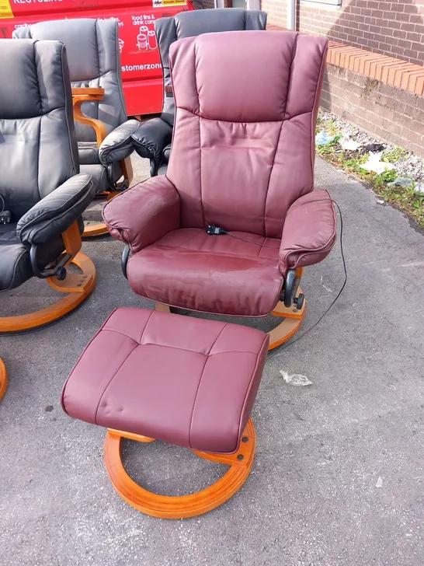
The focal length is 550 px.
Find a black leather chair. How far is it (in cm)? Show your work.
Location: (94, 100)
Edges: (77, 19), (106, 232)
Span in the image = √((106 − 77)² + (232 − 19)²) = 215 px
Physical span ≈ 98.2 cm
Distance from the camera = focal length × physical span ÷ span in the image = 550 × 98.2 ÷ 215 = 251.2 cm
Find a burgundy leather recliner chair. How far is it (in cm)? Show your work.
Location: (234, 178)
Edges: (201, 311), (269, 31)
Span in the image = √((269 − 201)² + (311 − 31)²) = 288 px
Physical span ≈ 97.2 cm
Distance from the camera = focal length × physical span ÷ span in the image = 550 × 97.2 ÷ 288 = 185.6 cm
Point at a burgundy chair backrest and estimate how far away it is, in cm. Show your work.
Location: (245, 126)
Edges: (231, 228), (257, 31)
Span in the image = √((257 − 231)² + (228 − 31)²) = 199 px
Physical span ≈ 68.7 cm
Distance from the camera = focal length × physical span ÷ span in the image = 550 × 68.7 ÷ 199 = 189.9 cm
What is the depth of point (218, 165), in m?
1.961
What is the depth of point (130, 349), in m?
1.472
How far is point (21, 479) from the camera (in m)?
1.566
